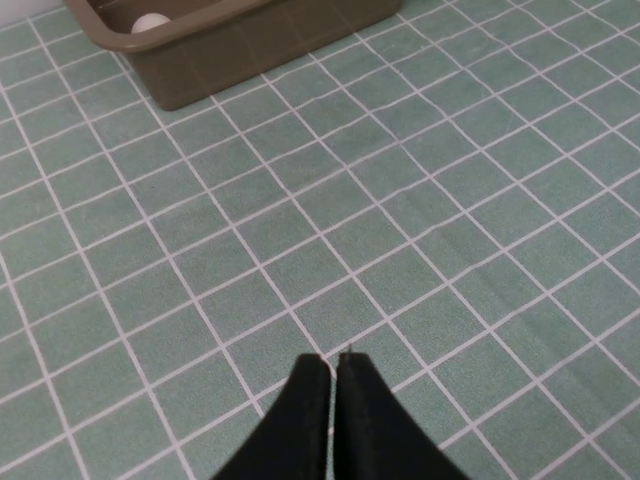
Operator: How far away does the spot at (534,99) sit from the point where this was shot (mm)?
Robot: 481 millimeters
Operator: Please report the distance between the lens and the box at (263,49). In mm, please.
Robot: 457 millimeters
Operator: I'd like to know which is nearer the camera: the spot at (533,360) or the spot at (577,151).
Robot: the spot at (533,360)
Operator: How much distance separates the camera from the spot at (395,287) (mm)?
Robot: 371 millimeters
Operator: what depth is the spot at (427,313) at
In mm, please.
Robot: 359 millimeters
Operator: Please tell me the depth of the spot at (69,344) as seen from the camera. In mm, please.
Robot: 350 millimeters
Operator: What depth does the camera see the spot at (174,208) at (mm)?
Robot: 407 millimeters
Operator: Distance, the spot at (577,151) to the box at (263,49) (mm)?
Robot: 244 millimeters
